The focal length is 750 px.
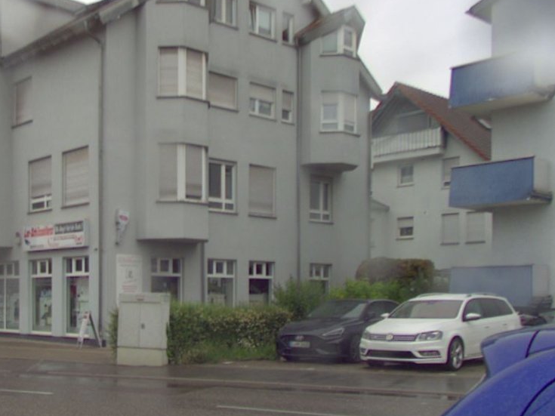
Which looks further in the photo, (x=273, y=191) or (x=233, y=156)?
(x=273, y=191)

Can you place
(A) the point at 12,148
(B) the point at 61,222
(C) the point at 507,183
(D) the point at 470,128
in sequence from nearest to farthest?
(C) the point at 507,183, (B) the point at 61,222, (A) the point at 12,148, (D) the point at 470,128

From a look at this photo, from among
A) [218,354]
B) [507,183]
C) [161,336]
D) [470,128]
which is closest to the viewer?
[161,336]

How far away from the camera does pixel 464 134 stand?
41.0 m

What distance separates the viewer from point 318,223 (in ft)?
96.4

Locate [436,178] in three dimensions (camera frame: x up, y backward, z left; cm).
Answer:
(135, -4180, -778)

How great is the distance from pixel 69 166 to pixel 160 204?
10.8 feet

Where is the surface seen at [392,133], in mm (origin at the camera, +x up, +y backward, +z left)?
(3872, -44785, -5993)

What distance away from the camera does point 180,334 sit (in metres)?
16.5

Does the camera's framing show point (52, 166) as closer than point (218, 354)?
No

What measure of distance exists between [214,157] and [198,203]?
2.92m

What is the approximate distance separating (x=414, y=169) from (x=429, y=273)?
1513cm

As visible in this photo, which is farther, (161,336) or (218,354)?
(218,354)

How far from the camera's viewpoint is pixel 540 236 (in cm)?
2196

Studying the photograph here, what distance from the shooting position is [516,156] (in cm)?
2253

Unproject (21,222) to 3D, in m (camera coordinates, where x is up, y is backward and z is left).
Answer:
(-0.37, -24.51, 8.53)

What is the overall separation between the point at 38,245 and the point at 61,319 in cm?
257

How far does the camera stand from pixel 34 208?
80.4 feet

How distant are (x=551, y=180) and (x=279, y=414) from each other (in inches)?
568

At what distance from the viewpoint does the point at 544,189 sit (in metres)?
21.6

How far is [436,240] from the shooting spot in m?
41.4

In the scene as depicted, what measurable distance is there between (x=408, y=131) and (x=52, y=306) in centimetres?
2599

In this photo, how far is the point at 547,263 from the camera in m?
21.7
